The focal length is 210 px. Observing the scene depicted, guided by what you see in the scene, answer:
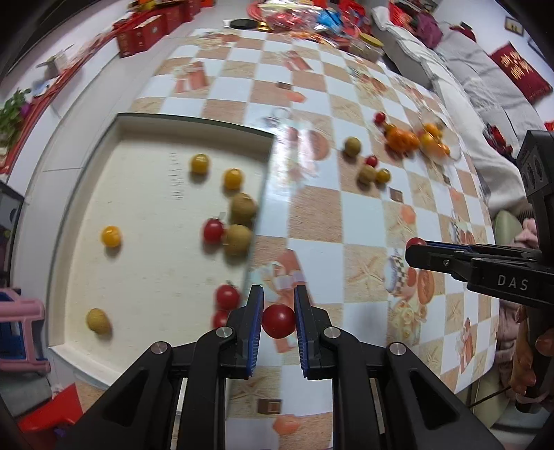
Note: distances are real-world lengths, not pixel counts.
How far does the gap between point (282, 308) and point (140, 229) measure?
16.6 cm

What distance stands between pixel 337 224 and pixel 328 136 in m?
0.13

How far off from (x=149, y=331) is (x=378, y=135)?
1.347 feet

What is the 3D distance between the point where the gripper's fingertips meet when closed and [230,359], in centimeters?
6.8

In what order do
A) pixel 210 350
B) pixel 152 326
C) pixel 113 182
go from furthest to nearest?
1. pixel 113 182
2. pixel 152 326
3. pixel 210 350

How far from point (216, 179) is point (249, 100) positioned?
0.15 metres

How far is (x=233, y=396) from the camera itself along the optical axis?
16.8 cm

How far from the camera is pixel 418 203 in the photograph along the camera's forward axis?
0.28 metres

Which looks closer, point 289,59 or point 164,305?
point 164,305

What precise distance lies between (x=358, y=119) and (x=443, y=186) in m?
0.20

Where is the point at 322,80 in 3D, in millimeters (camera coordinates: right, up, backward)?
(81, 291, -314)

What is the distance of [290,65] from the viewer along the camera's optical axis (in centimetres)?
31.3

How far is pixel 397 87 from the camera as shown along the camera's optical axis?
378mm

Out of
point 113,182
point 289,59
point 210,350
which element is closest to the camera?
point 210,350

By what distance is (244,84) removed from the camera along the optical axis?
0.27 m

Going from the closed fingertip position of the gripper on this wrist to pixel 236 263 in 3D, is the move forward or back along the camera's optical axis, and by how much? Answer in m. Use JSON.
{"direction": "forward", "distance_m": 0.071}

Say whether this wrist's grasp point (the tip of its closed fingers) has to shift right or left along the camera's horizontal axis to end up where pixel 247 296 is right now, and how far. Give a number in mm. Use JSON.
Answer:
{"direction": "left", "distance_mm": 30}

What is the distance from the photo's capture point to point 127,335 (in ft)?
0.51

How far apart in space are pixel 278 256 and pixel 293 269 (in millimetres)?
20

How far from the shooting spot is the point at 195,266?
19.1cm

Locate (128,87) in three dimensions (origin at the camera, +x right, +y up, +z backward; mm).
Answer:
(-261, 259, -231)

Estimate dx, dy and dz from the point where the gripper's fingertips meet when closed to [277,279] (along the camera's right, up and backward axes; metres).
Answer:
(-0.002, -0.008, -0.078)

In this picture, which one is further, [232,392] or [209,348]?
[232,392]

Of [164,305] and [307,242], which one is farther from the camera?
[307,242]

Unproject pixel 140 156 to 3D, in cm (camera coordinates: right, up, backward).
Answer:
(-16.5, 9.5, -20.3)

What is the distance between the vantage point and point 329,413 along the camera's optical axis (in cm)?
17.7

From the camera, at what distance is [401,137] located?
0.874 feet
